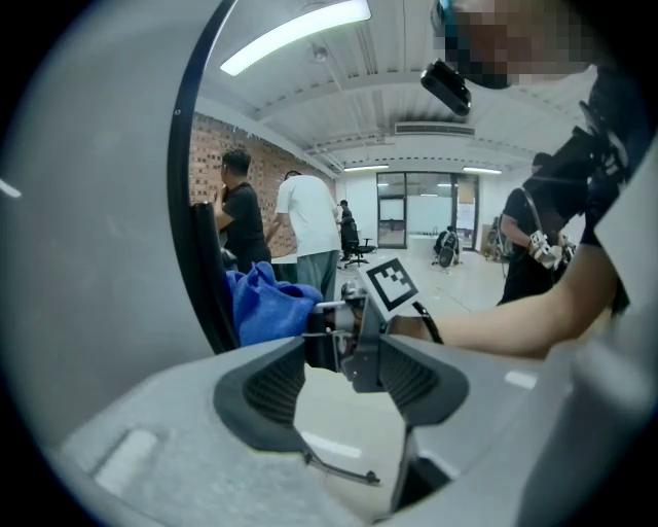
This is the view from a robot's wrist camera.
- Tell me how far it is between the surface at (445, 251) and the surface at (303, 196). A rough figure will do. Say it as you would aloud.
- Three hundred thirty centimetres.
- Could you estimate how far the surface at (445, 251) is from the camera? A rough figure will do. Say it as you would aloud.
- Three hundred four centimetres.
- What depth does the camera see the surface at (326, 391) at? A rough figure will do. Say it as you would aloud.
- Eighty-five centimetres.
- does the surface at (216, 160) sit closer to the lens than the surface at (264, 135) does
Answer yes or no.
- Yes.
- Please tell me the depth of the surface at (303, 196) as seen from the camera. A rough figure will do. Say it as you would aloud.
- One hundred nine centimetres.
